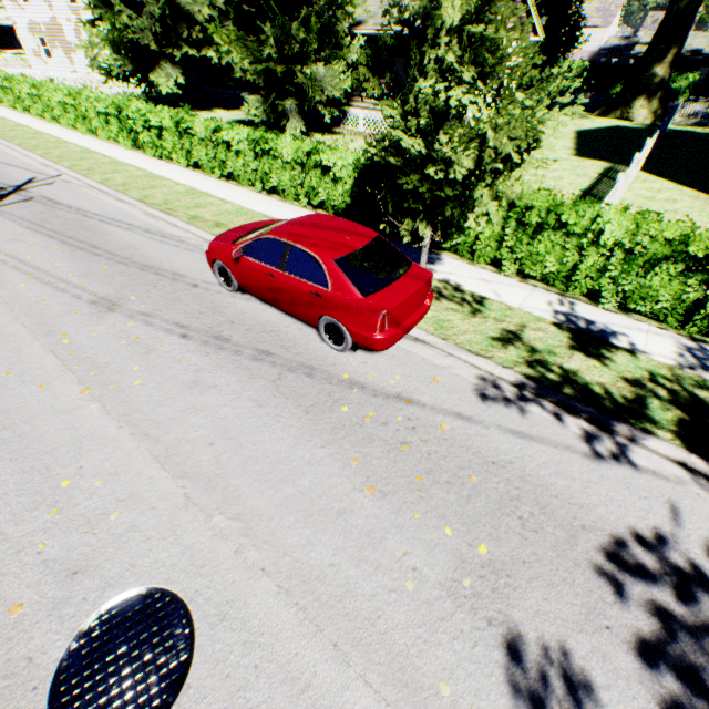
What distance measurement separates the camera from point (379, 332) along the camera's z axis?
5.56 m

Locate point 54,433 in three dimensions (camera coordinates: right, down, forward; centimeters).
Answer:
(-411, 109, 486)

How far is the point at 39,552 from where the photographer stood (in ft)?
12.3

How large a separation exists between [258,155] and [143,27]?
16.7 meters

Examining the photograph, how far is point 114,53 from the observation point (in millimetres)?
19250

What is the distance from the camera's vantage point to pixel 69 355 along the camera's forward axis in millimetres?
6035

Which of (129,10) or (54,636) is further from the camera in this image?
(129,10)

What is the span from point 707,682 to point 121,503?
19.9ft

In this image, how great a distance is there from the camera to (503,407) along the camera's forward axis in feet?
17.9

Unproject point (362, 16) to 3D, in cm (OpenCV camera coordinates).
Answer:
(42, -1715, 1797)

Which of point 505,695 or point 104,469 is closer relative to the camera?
point 505,695

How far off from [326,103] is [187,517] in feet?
68.5

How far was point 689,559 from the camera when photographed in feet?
12.8

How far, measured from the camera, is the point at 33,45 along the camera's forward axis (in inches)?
1242

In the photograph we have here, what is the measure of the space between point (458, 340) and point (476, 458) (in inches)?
93.4

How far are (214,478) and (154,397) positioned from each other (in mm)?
1836

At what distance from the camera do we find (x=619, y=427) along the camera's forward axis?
509 cm

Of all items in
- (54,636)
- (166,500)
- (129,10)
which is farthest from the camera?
(129,10)

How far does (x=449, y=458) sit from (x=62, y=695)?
4.37m

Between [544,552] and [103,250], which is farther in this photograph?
[103,250]

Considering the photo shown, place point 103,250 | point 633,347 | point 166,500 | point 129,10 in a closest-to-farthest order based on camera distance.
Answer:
point 166,500
point 633,347
point 103,250
point 129,10

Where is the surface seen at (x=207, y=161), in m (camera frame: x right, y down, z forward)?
(-5.44, -7.17, 13.15)

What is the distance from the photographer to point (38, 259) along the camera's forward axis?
8461 mm
